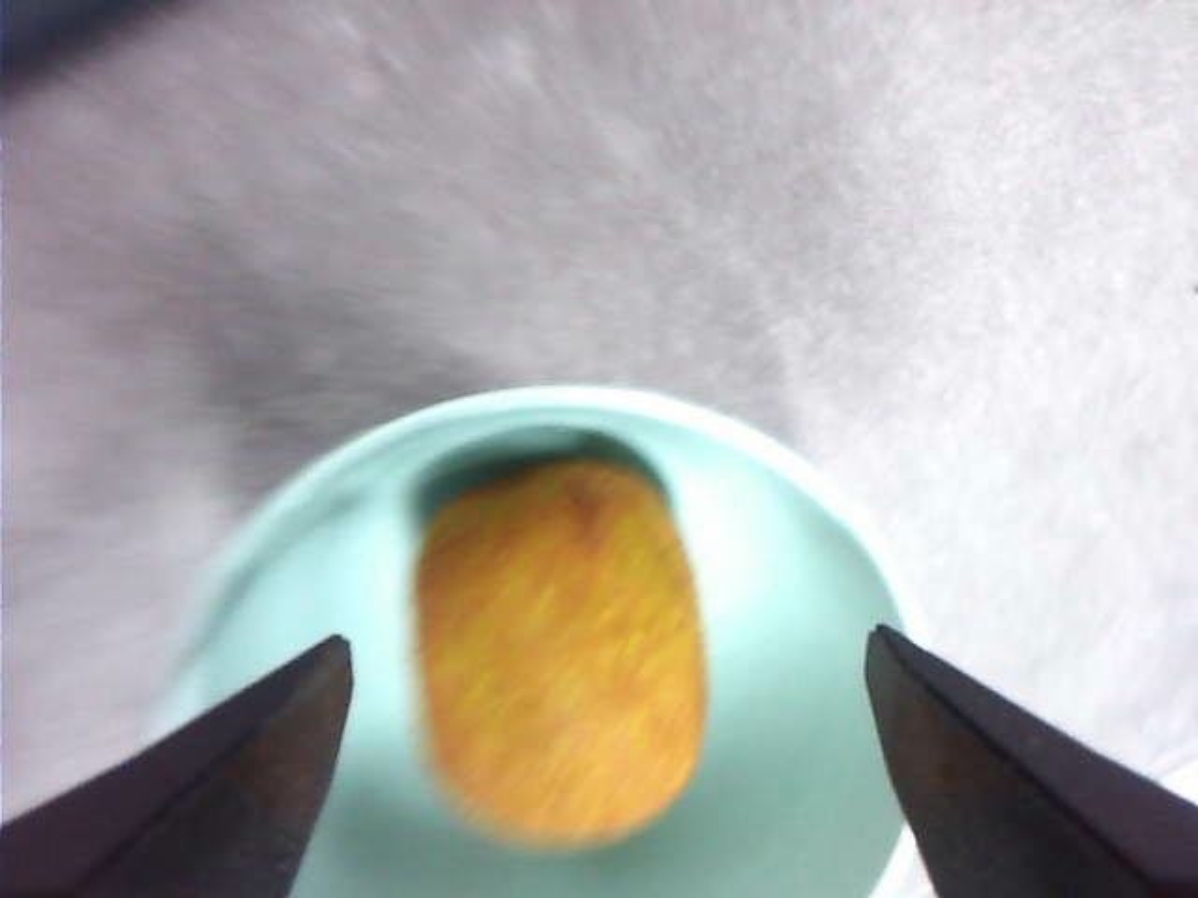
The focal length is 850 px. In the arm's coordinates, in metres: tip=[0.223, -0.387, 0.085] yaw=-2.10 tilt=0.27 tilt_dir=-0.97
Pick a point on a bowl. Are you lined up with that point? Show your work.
Bowl: at (805, 751)
Going straight down, the gripper lands at: (605, 611)
Gap right in the picture ≈ 0.050 m
Gap up in the picture ≈ -0.048 m
Picture right, in the arm's axes = (cos(yaw), sin(yaw)) = (cos(-2.10), sin(-2.10)) = (-0.505, -0.863)
Picture up, in the arm's axes = (-sin(yaw), cos(yaw)) = (0.863, -0.505)
Move = gap right × picture right + gap up × picture up = 0.050 × (-0.505, -0.863) + (-0.048) × (0.863, -0.505) = (-0.067, -0.019) m
Goal = tip + move = (0.223, -0.387) + (-0.067, -0.019) = (0.156, -0.406) m
Length of the move = √((-0.067)² + (-0.019)²) = 0.070 m
Lined up (within 0.02 m)? 0.070 ≥ 0.02, so no
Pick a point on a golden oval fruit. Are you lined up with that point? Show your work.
Golden oval fruit: at (564, 646)
Going straight down, the gripper lands at: (605, 611)
Gap right in the picture ≈ -0.007 m
Gap up in the picture ≈ -0.006 m
Picture right, in the arm's axes = (cos(yaw), sin(yaw)) = (cos(-2.10), sin(-2.10)) = (-0.505, -0.863)
Picture up, in the arm's axes = (-sin(yaw), cos(yaw)) = (0.863, -0.505)
Move = gap right × picture right + gap up × picture up = -0.007 × (-0.505, -0.863) + (-0.006) × (0.863, -0.505) = (-0.002, 0.009) m
Goal = tip + move = (0.223, -0.387) + (-0.002, 0.009) = (0.221, -0.378) m
Length of the move = √((-0.002)² + 0.009²) = 0.009 m
Lined up (within 0.02 m)? 0.009 < 0.02, so yes
